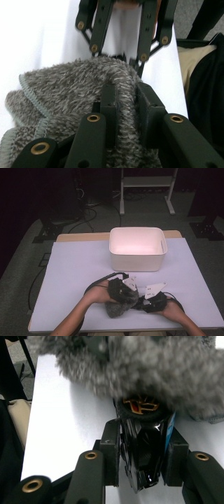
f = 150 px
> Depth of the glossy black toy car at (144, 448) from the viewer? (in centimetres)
The range from the camera to the glossy black toy car at (144, 448) is 7.0 centimeters.
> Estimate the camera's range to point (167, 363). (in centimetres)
Seen from the camera, point (167, 363) lies at a depth of 5.4 centimeters.
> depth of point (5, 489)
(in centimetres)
Point (5, 489) has a depth from the camera of 19.5 centimeters.
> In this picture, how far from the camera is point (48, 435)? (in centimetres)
Point (48, 435) is at a depth of 14.0 centimeters.
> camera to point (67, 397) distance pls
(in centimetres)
The distance between the lens and point (67, 397) is 16.2 centimeters.
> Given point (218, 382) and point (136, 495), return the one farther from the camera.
Comparing point (218, 382) with point (136, 495), the object at greater depth is point (136, 495).
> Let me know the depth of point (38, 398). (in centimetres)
Seen from the camera, point (38, 398) lies at a depth of 16.5 centimeters.
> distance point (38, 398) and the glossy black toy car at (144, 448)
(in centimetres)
The real-world distance between point (38, 398) and the glossy black toy car at (144, 448) is approximately 13.8 centimeters.
